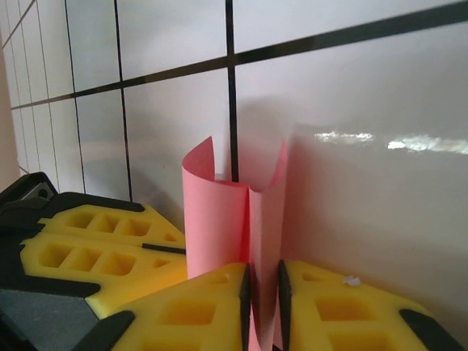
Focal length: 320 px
<question>Please report the up or down distance, in the wrist camera image, between the gripper's pointing line and the slim salmon-pink paper plane. [inches]</question>
<answer>Up by 0.7 inches</answer>
<question>What's the distance from my viewpoint to the slim salmon-pink paper plane in inches?</question>
<answer>3.5 inches</answer>
